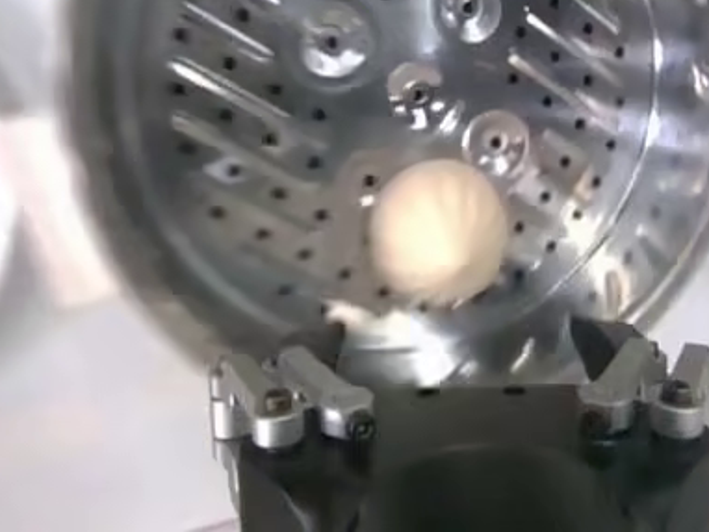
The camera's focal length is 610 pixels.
Camera distance of the dough at <437, 223>? Report lengths in cm. Answer: About 29.7cm from the camera.
Ignore everything else; how wide is the dough at <437, 223>? Report lengths in cm. Answer: That'd be about 7.0cm.
